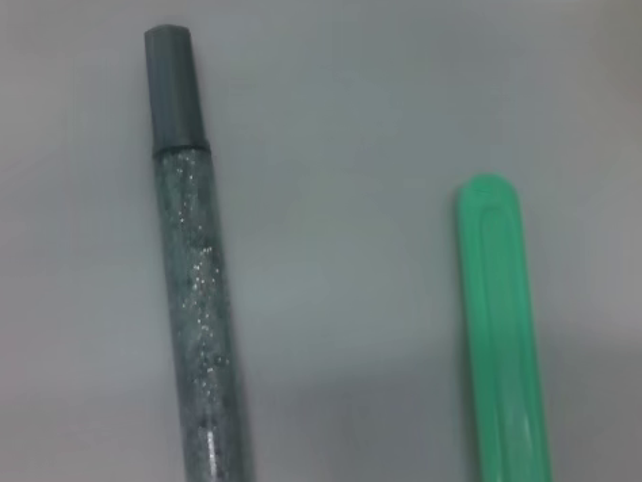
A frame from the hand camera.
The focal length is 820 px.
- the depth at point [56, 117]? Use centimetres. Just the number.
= 20.4
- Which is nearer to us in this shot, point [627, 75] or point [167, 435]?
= point [167, 435]
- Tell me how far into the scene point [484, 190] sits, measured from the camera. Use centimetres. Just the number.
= 20.5
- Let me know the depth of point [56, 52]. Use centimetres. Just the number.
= 20.8
